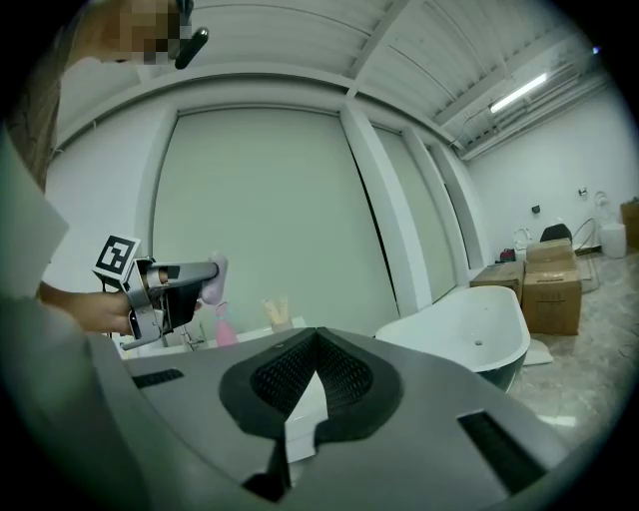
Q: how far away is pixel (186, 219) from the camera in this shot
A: 71.2 centimetres
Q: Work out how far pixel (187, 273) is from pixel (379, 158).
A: 147.1 centimetres
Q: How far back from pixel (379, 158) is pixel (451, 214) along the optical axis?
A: 28.8 centimetres
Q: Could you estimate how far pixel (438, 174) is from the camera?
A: 151.0 centimetres
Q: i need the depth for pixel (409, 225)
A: 107.8 centimetres
